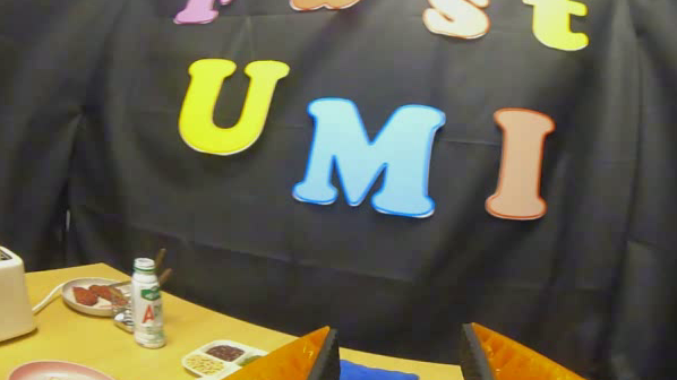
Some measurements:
(1) Could you work out the distance between the spot at <496, 15> and the spot at <570, 117>?
(A) 141 millimetres
(B) 453 millimetres
(C) 253 millimetres
(D) 811 millimetres
Solution: (C) 253 millimetres
(2) Which is farther out, the spot at <418, 54> or the spot at <166, 51>?
(A) the spot at <166, 51>
(B) the spot at <418, 54>
Solution: (A) the spot at <166, 51>
(3) distance the spot at <166, 51> and the spot at <558, 74>
(A) 163 millimetres
(B) 359 millimetres
(C) 790 millimetres
(D) 74 millimetres
Solution: (C) 790 millimetres
(4) Guess how far the spot at <397, 87> is from the lens.
(A) 1125 millimetres
(B) 587 millimetres
Solution: (B) 587 millimetres
(5) quick q: the spot at <553, 50> under 700 millimetres from the cam?
(A) No
(B) Yes
Solution: (B) Yes
(6) Work out how far the spot at <558, 74> is from the camera's viewpoint.
(A) 245 millimetres
(B) 1097 millimetres
(C) 2321 millimetres
(D) 518 millimetres
Solution: (D) 518 millimetres
(7) i need the depth for the spot at <570, 117>
(A) 287 millimetres
(B) 523 millimetres
Solution: (B) 523 millimetres
